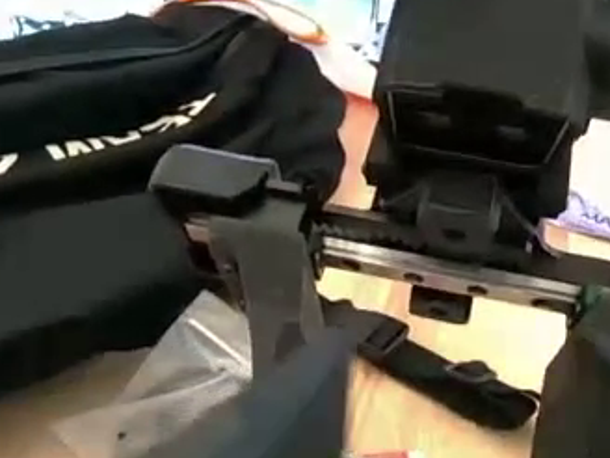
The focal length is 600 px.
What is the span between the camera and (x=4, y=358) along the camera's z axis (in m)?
0.276

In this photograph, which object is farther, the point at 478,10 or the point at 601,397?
the point at 478,10

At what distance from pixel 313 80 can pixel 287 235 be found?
0.340 m

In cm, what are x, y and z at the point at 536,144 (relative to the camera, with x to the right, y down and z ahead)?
(6.1, -2.3, 15.4)

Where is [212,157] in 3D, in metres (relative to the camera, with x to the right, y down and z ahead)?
(-0.027, -0.022, 0.189)

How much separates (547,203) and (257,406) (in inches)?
5.21

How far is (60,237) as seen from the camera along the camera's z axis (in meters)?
0.313

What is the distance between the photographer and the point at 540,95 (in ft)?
0.452

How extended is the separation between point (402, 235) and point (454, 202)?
0.024 m

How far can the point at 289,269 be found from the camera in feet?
0.579

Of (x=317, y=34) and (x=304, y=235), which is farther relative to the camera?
(x=317, y=34)

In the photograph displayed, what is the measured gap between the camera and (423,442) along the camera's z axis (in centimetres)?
29.5

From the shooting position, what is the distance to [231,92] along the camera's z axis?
1.502 feet

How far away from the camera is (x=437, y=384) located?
0.315m

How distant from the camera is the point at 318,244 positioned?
191 mm

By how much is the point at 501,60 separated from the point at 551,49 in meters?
0.012

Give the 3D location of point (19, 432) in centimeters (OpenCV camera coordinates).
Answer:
(-13.7, 9.9, 31.0)

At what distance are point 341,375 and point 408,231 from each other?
4.25 inches

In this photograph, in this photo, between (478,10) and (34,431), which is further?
(34,431)

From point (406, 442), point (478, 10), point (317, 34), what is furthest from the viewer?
point (317, 34)

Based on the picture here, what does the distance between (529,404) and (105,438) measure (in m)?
0.208

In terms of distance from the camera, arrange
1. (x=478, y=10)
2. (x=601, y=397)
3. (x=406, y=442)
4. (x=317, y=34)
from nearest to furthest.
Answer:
(x=601, y=397) < (x=478, y=10) < (x=406, y=442) < (x=317, y=34)

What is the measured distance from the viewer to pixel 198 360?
1.035ft
